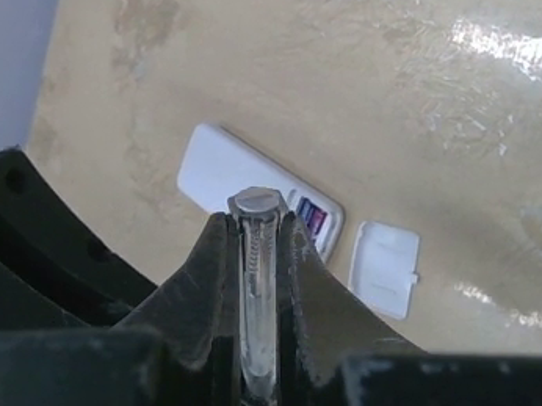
Report the point-to-point distance between the spot at pixel x=252, y=58 and the spot at pixel x=113, y=39.
A: 6.8 centimetres B: 4.3 centimetres C: 16.9 centimetres D: 10.7 centimetres
C: 16.9 centimetres
Estimate the distance between the camera and the spot at pixel x=119, y=217.
A: 29.8 centimetres B: 51.6 centimetres
B: 51.6 centimetres
How far back from the lens is the spot at pixel x=466, y=152?
A: 16.8 centimetres B: 32.0 centimetres C: 61.2 centimetres D: 8.8 centimetres
B: 32.0 centimetres
Checking: how far is the spot at pixel x=321, y=251 from my camera right now?
A: 36.9 centimetres B: 72.9 centimetres
A: 36.9 centimetres
Out of the spot at pixel x=113, y=39 and the spot at pixel x=252, y=58, which one is the farther away?
A: the spot at pixel x=252, y=58 B: the spot at pixel x=113, y=39
B: the spot at pixel x=113, y=39
Could you estimate how far the spot at pixel x=52, y=319 is from the camera?
A: 10.6 centimetres B: 6.8 centimetres C: 16.6 centimetres
C: 16.6 centimetres
